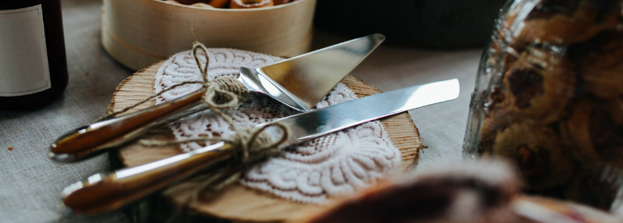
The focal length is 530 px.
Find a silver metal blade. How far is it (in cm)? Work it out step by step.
Location: (366, 109)
Edge pixels: (275, 121), (458, 85)
Size in the image = sqrt((458 - 275)^2 + (121 - 85)^2) = 187 px
Physical size ≈ 14.3 cm
Depth = focal length * physical size / size in the image = 530 * 14.3 / 187 = 40.5 cm
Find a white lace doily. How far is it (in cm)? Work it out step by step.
Location: (298, 160)
Edge pixels: (156, 73), (378, 177)
Size in the image = sqrt((378 - 156)^2 + (177 - 73)^2) = 245 px
Physical size ≈ 16.3 cm
Depth = focal length * physical size / size in the image = 530 * 16.3 / 245 = 35.3 cm
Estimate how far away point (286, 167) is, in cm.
33.8
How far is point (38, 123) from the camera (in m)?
0.44
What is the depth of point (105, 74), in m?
0.53
